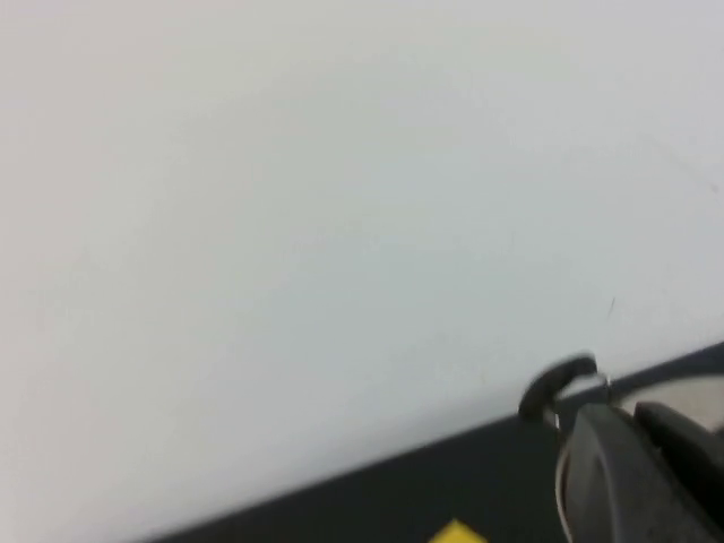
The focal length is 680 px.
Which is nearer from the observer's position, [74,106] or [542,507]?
[74,106]

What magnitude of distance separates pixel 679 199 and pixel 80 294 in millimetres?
550

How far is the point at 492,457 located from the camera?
0.676m

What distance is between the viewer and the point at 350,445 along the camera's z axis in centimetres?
70.0

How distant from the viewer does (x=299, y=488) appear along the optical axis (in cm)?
67.9

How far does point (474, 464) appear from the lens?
672 mm

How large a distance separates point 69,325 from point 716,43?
23.03 inches

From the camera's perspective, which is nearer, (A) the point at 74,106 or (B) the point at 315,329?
(A) the point at 74,106

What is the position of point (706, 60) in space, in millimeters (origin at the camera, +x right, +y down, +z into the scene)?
(302, -191, 596)

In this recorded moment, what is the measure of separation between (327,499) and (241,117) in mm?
374

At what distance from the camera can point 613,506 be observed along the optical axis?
82 millimetres

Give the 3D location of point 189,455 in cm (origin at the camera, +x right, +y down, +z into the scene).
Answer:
(-15.5, 16.1, 63.3)

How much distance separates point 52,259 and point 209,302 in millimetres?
121

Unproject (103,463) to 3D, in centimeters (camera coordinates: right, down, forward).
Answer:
(-22.5, 16.2, 60.9)

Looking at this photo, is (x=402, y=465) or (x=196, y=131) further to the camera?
(x=402, y=465)

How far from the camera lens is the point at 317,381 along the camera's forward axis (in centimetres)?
63.9

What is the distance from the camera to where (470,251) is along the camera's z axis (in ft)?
2.027

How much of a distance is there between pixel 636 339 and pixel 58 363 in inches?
22.72

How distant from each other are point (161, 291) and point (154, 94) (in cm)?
15.5

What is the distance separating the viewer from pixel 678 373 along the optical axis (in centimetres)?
75.0

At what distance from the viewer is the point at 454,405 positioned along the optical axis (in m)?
0.721
